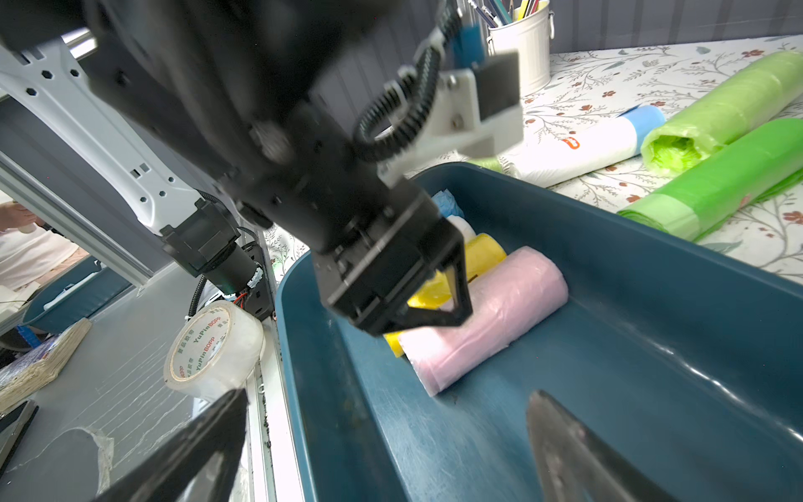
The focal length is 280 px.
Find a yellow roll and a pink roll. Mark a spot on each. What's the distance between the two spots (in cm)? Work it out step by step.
Yellow roll: at (486, 255), depth ≈ 24.9 cm
Pink roll: at (522, 290), depth ≈ 20.5 cm
Difference across the image ≈ 2.5 cm
Depth difference = 24.9 − 20.5 = 4.4 cm
Distance = √(difference across the image² + depth difference²) = √(2.5² + 4.4²) = 5.1 cm
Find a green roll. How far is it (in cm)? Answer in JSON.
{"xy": [698, 208], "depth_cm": 21.0}
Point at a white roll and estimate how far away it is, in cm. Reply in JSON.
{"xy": [218, 364], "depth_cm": 29.7}
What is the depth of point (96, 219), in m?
0.594
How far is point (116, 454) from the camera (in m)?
0.329
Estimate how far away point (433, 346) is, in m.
0.199
